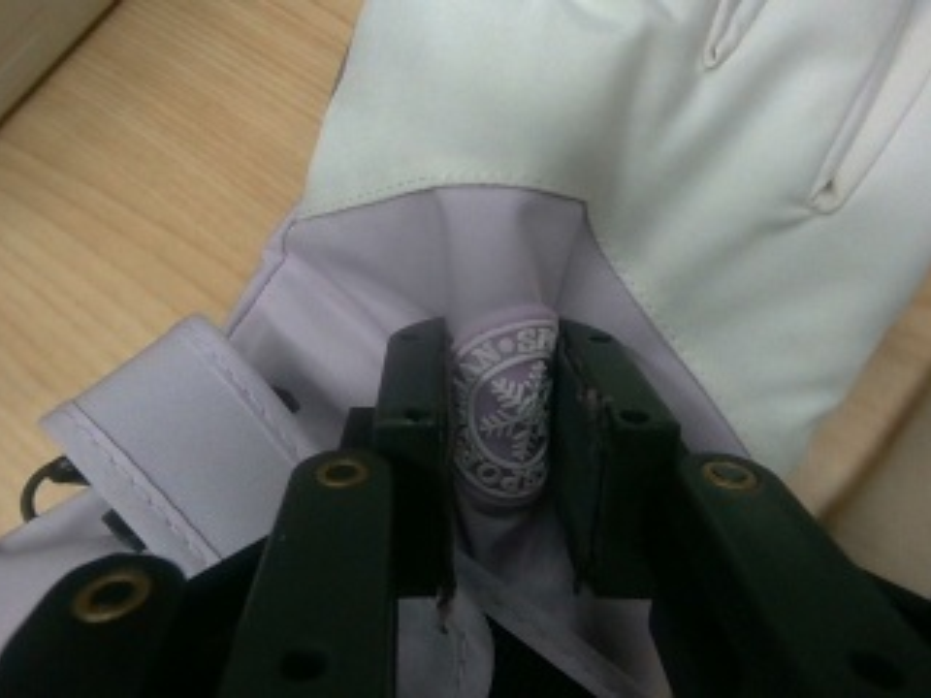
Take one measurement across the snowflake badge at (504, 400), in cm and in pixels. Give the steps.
Real size ≈ 2.7 cm
Endpoints: (504, 327), (504, 501)
Size in the image = 501 - 327 = 174 px
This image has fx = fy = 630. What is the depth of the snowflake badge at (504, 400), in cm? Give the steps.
Depth = focal length × real size / size in the image = 630 × 2.7 / 174 = 9.8 cm
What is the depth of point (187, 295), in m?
0.173
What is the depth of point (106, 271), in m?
0.179
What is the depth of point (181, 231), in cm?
18.1
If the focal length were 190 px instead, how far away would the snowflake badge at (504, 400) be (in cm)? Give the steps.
Depth = focal length × real size / size in the image = 190 × 2.7 / 174 = 2.9 cm
